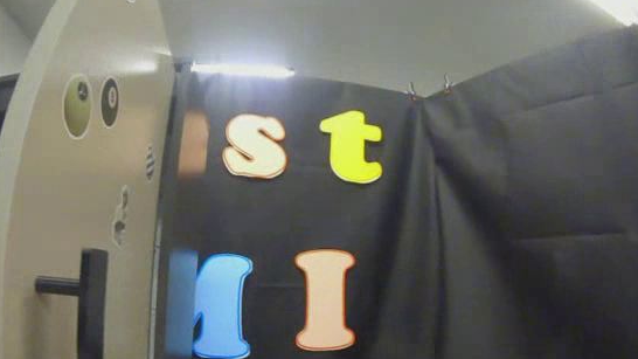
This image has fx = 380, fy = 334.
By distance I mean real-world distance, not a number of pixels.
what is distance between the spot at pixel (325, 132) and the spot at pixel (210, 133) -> 13.5in
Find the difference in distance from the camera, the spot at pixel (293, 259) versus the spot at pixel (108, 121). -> 27.9in
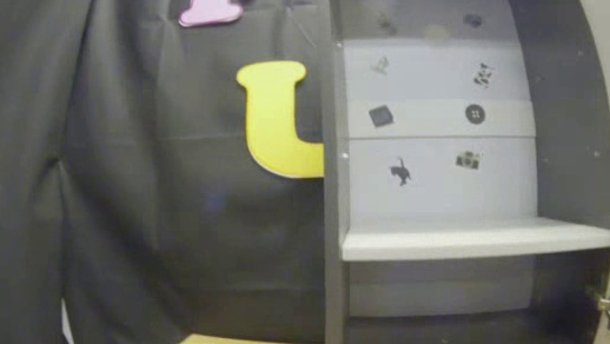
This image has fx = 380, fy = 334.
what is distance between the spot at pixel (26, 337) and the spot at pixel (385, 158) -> 37.4in
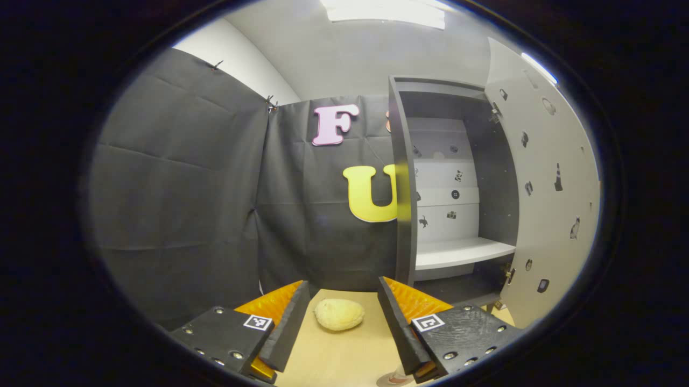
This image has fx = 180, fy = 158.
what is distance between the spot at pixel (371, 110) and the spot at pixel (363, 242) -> 34.1in
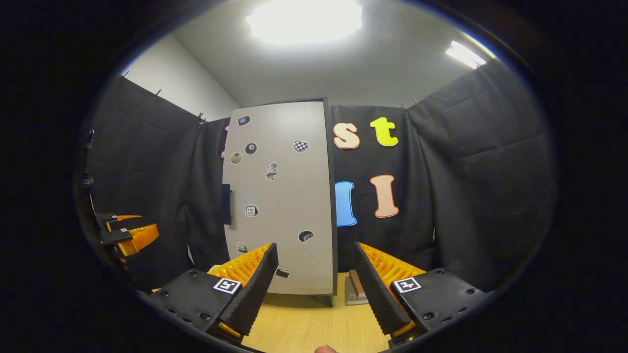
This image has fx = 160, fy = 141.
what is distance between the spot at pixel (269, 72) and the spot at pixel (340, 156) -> 65.9in
